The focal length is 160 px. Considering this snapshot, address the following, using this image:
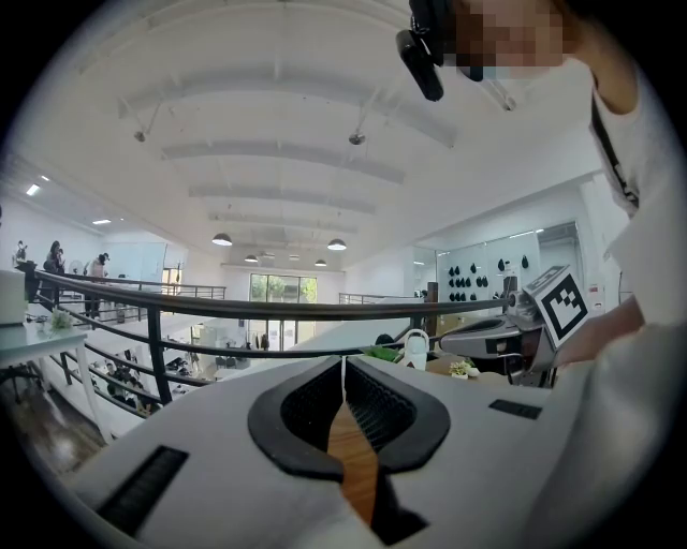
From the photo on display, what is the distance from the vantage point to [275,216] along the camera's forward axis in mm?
4909

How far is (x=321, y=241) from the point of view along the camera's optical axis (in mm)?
6423

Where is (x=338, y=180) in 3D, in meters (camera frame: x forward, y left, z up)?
(3.600, 0.104, 2.294)

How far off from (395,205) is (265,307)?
163.70 inches

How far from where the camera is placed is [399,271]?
4.072 metres

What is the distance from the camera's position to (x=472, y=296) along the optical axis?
3.532 metres

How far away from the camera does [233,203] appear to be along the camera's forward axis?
400.4cm

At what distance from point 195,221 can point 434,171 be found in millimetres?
6366

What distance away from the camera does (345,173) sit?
335.9 centimetres

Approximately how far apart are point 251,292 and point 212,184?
4142mm

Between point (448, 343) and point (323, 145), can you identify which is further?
point (323, 145)

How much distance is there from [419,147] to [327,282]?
17.499ft

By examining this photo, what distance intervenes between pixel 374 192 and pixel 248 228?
4458mm

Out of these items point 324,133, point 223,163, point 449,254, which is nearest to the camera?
point 324,133

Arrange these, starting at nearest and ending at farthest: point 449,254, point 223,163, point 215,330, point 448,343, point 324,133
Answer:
point 448,343 → point 324,133 → point 223,163 → point 449,254 → point 215,330

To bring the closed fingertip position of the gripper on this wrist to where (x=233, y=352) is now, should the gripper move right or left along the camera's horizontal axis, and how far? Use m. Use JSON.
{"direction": "left", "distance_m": 0.502}

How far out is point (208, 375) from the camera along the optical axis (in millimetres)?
4440

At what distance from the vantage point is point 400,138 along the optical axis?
91.62 inches

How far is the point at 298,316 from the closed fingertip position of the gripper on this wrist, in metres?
0.632

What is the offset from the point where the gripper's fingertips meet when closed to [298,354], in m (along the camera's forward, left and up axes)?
(0.586, 0.212, -0.316)

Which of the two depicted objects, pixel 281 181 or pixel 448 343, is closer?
pixel 448 343

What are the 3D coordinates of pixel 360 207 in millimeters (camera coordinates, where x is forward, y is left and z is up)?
(4585, -508, 2012)

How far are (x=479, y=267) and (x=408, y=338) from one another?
4312 mm

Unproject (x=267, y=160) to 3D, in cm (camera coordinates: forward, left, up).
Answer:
(288.9, 162.2, 248.8)

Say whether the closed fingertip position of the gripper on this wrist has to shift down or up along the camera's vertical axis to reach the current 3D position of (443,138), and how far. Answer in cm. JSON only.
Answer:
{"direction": "up", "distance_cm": 237.0}

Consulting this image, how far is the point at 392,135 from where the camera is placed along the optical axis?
228.7 centimetres

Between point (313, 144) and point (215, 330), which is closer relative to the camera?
point (313, 144)
